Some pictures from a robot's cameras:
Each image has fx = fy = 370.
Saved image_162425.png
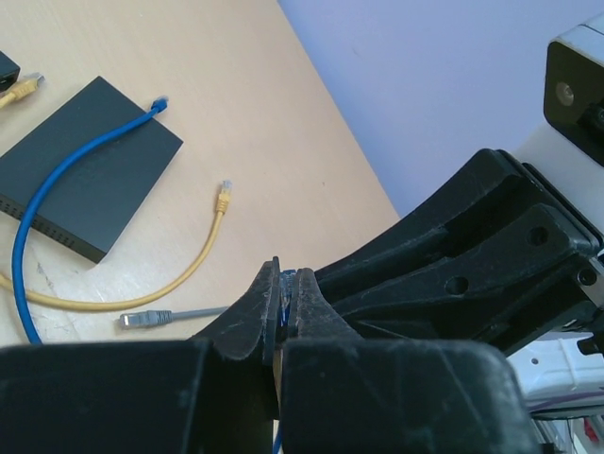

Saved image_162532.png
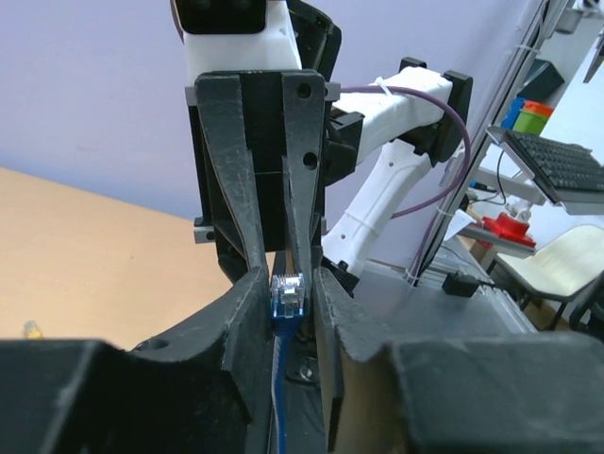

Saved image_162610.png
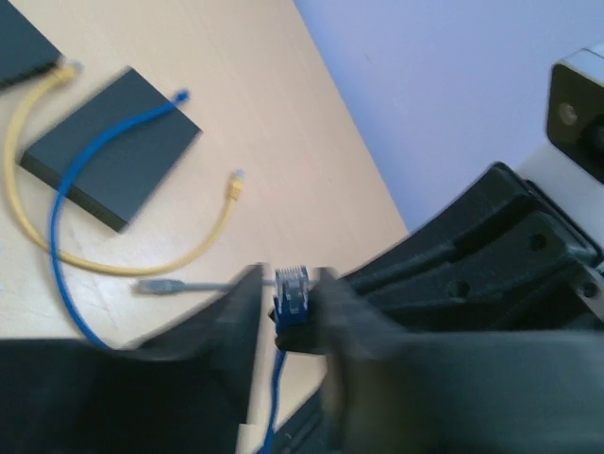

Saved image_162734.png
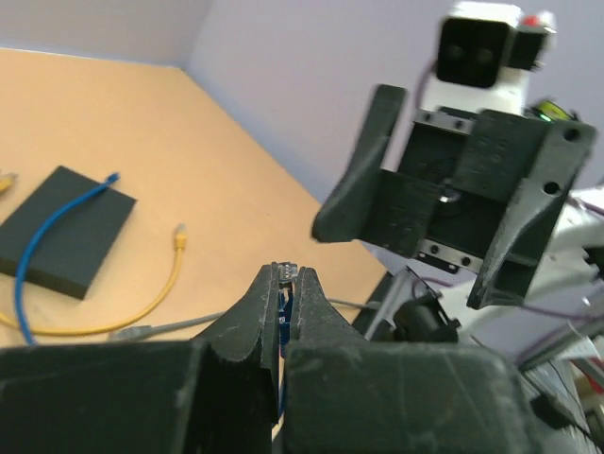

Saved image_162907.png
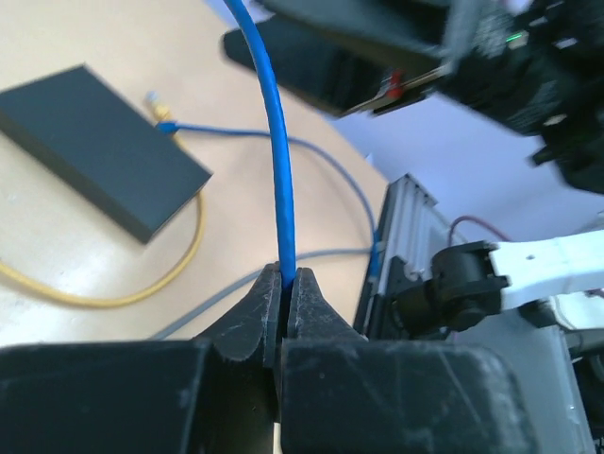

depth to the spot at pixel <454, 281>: 41.0 centimeters
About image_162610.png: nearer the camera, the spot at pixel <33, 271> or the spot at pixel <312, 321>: The spot at pixel <312, 321>
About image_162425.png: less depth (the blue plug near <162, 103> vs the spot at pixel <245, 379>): The spot at pixel <245, 379>
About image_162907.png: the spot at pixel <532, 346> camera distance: 74.1 centimeters
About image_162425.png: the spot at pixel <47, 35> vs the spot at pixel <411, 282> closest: The spot at pixel <411, 282>
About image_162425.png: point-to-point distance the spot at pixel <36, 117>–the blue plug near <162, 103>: 12.6 centimeters
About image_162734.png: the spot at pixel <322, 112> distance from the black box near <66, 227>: 57.9 centimeters
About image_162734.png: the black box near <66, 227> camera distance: 39.9 centimeters
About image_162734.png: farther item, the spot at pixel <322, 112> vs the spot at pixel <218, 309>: The spot at pixel <322, 112>
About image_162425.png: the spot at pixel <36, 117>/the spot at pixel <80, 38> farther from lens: The spot at pixel <80, 38>
